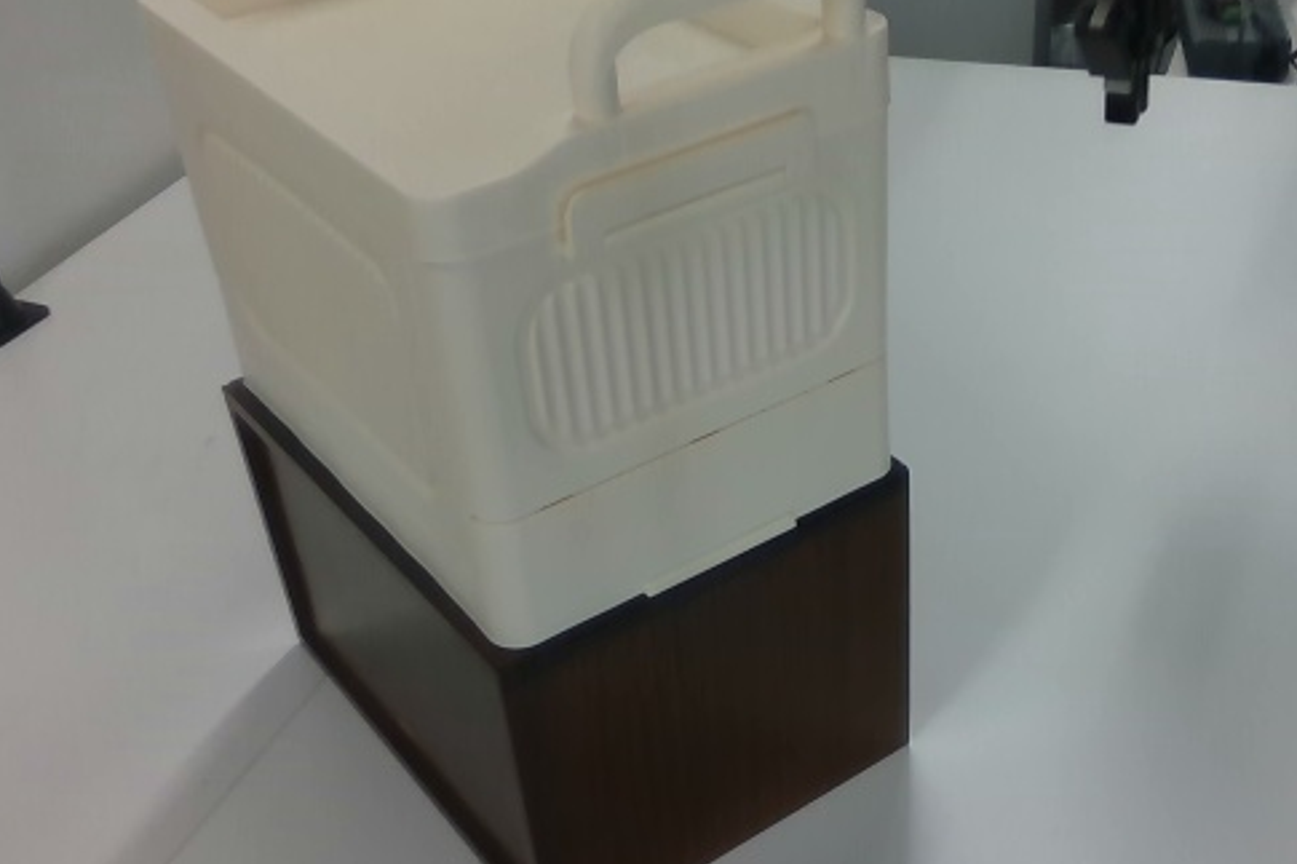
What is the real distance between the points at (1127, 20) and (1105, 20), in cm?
3.5
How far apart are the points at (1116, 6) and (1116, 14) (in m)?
0.006
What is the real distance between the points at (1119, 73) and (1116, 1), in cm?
4.7
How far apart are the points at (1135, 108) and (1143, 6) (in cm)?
7.4
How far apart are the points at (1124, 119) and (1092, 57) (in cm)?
6.5
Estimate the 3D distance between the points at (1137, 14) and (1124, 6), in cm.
2.2
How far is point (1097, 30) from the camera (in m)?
0.983
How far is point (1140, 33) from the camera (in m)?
1.018
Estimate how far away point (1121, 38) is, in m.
0.992
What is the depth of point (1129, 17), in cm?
100.7
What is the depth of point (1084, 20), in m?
0.986
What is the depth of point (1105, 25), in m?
0.980
